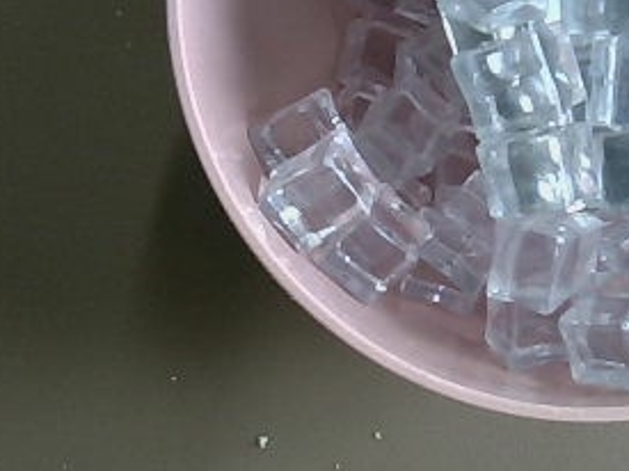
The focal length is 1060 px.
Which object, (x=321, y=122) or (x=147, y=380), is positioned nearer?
(x=321, y=122)

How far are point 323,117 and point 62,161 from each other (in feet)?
0.322

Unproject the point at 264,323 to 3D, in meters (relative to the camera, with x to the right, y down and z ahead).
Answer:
(-0.016, 0.029, 0.345)

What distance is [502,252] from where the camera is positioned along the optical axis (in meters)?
0.273

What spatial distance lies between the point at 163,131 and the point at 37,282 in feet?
0.207

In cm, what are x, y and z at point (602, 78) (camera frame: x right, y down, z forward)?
(7.1, -3.8, 26.0)

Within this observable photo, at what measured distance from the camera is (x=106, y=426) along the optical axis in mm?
342

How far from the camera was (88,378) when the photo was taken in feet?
1.127

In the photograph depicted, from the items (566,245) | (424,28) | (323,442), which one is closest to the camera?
(566,245)

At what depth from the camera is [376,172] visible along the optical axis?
11.39 inches

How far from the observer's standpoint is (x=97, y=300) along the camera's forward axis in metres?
0.346

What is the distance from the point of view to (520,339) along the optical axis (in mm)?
284

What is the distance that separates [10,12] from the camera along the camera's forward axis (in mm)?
355

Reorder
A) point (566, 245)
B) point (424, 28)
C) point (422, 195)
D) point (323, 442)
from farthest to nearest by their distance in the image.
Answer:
1. point (323, 442)
2. point (424, 28)
3. point (422, 195)
4. point (566, 245)

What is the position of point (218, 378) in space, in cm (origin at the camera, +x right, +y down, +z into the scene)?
(-3.1, 4.6, 34.3)

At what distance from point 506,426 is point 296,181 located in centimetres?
12.3

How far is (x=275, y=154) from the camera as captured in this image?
0.940 ft

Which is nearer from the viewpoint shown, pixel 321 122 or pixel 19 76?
pixel 321 122

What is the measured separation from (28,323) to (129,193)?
0.053 meters

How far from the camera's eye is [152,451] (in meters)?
0.341

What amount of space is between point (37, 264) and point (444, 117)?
143 mm

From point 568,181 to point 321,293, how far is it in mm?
69
